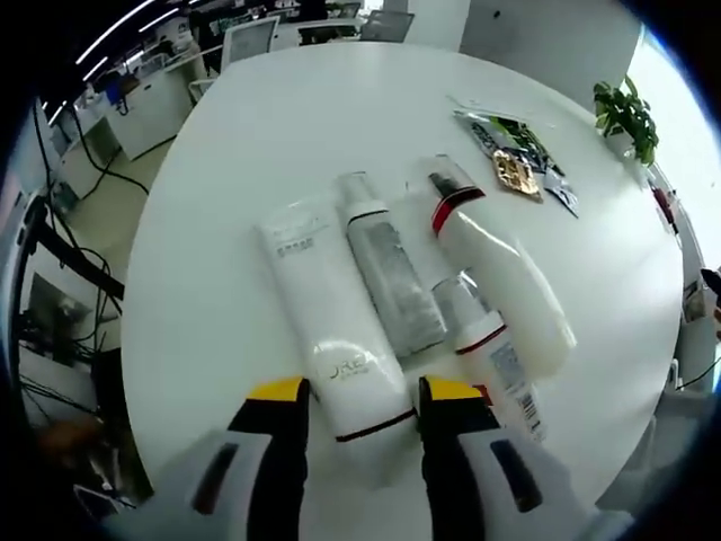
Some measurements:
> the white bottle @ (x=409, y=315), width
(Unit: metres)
Roughly 0.027 m.
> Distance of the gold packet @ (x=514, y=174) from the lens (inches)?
Roughly 8.1 in.
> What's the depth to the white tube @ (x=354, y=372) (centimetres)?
Roughly 10.2 cm.
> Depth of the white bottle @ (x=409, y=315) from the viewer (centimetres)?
Roughly 11.5 cm.
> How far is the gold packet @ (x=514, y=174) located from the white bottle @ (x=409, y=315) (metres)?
Roughly 0.209 m.
